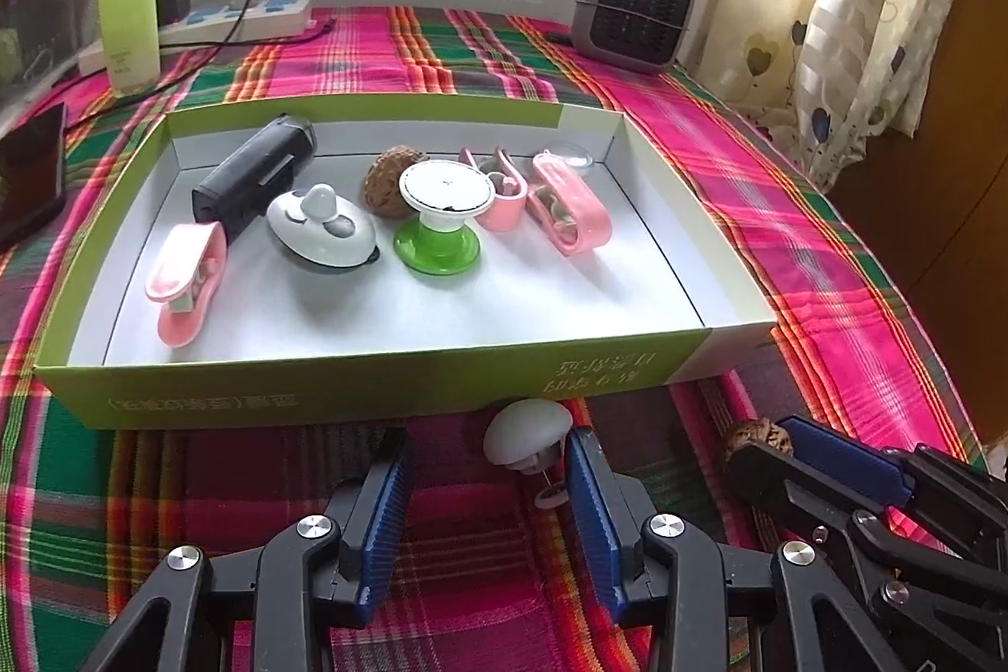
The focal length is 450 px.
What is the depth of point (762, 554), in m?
0.069
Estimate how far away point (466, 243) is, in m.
0.174
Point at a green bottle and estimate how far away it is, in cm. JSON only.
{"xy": [143, 54], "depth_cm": 22.3}
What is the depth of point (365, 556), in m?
0.072
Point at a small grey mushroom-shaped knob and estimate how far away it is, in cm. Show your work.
Position in the image: (523, 440)
Endpoints: (516, 470), (537, 399)
Size in pixels = sqrt((537 - 516)**2 + (470 - 399)**2) = 74 px
True size ~ 2.0 cm
Depth = focal length * true size / size in pixels = 450 * 2.0 / 74 = 12.2 cm
